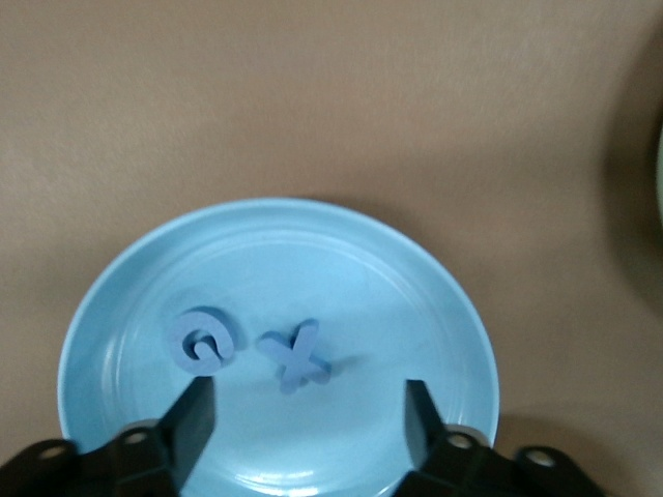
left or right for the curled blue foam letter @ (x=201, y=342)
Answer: left
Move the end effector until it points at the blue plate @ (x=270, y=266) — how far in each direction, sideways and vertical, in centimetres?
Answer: left 1.9 centimetres, up 5.4 centimetres
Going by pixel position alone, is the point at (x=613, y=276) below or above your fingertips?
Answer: above
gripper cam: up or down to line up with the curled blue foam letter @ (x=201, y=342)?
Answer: up
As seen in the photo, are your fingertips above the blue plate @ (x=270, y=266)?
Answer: no
